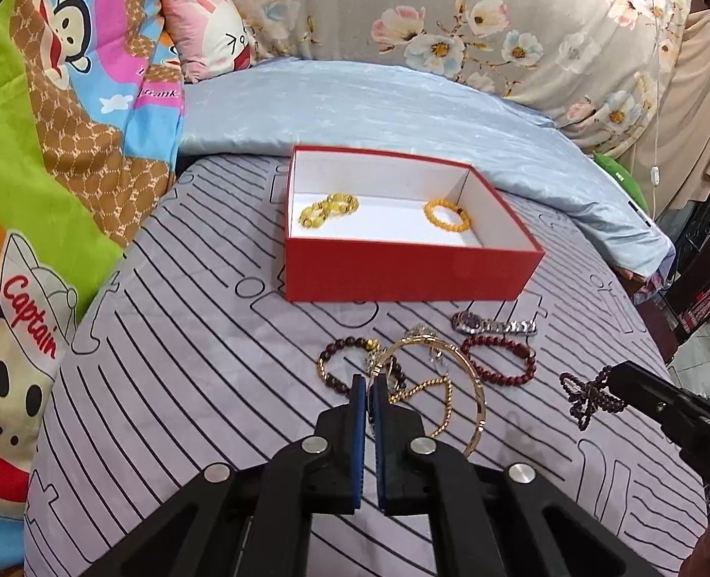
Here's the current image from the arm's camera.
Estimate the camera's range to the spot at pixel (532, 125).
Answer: Roughly 37.4 inches from the viewpoint.
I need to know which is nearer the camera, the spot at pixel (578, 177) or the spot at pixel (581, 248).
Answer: The spot at pixel (581, 248) is the nearer one.
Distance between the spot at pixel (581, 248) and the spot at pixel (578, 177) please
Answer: Best guess: 14.8 inches.
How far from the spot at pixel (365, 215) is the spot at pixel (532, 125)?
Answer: Somewhere around 40.6 inches.
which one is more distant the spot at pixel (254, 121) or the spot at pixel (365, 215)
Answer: Farther: the spot at pixel (254, 121)
